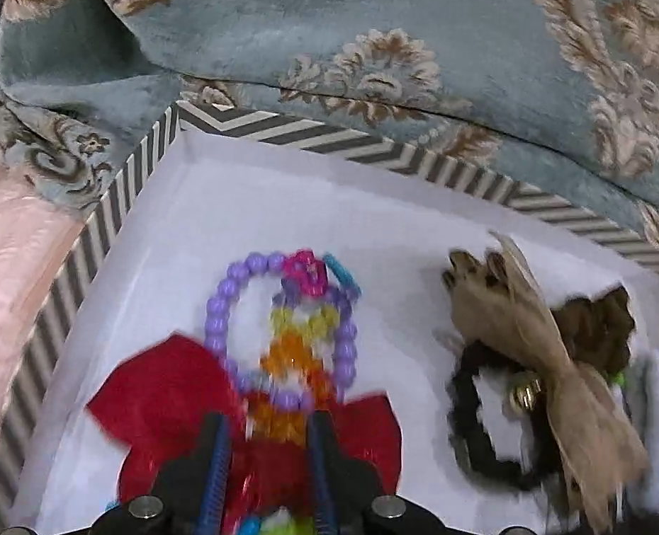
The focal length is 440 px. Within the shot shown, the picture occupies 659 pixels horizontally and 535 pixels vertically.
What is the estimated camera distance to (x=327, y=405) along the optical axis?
5.89 inches

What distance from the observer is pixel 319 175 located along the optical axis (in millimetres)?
217

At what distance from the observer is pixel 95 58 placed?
216 mm

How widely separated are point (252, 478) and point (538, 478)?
0.12 meters

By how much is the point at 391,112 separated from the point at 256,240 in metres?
0.11

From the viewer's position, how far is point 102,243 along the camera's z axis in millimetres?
154

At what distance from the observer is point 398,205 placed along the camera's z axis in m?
0.22

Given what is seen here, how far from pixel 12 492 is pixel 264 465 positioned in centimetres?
8.4

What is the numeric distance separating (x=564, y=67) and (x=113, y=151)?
0.859ft

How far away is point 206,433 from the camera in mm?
99

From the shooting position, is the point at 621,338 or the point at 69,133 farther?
the point at 69,133

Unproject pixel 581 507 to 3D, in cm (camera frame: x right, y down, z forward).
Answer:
(10.4, 8.9, 13.2)

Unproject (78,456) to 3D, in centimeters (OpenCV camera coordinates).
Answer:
(-8.7, 6.6, 12.4)

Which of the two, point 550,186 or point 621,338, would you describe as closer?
point 621,338

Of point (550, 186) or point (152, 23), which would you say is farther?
point (550, 186)

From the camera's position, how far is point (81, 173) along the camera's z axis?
19.5cm

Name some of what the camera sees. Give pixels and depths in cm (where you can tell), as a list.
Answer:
- black elastic hair band [482,432]
- glossy red fabric bow [164,404]: 12.5 cm
- multicoloured bead string [295,360]
- small gold bell [524,395]: 16.5 cm

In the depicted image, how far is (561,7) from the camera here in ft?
0.66
